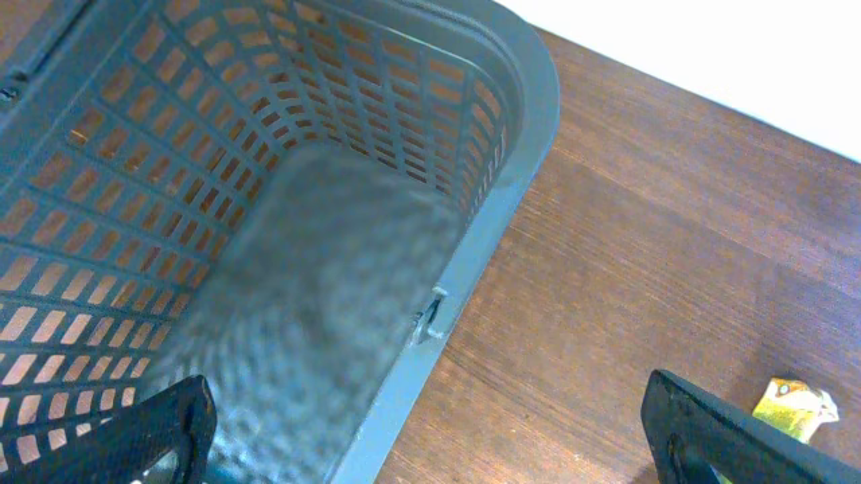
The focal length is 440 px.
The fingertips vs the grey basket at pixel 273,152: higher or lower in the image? The fingertips are lower in the image.
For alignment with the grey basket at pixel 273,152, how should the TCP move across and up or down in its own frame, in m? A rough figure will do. Shift 0.17 m to the left and 0.05 m down.
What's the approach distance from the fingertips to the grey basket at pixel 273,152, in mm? The grey basket at pixel 273,152 is 403 mm ahead.
